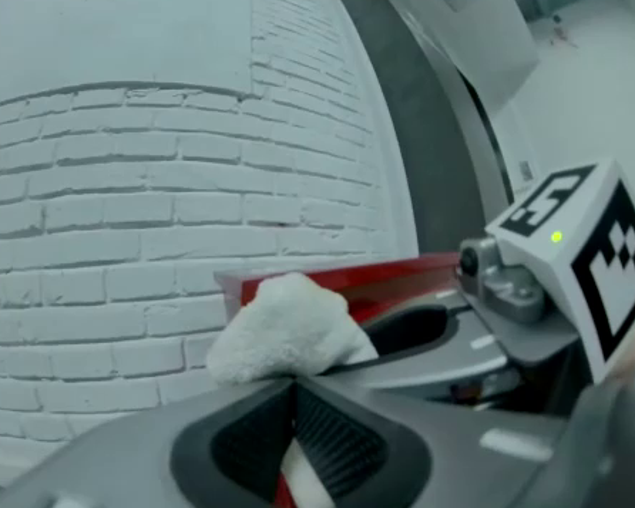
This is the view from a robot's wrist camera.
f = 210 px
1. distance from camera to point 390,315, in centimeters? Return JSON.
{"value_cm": 14.8}
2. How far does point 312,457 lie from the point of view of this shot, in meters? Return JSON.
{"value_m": 0.079}
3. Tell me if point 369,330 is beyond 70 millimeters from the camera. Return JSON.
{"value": true}
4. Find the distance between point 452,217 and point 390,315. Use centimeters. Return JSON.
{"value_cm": 50.6}
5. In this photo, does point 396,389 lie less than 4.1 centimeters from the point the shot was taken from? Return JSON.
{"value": false}
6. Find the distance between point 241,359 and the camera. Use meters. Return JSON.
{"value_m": 0.083}
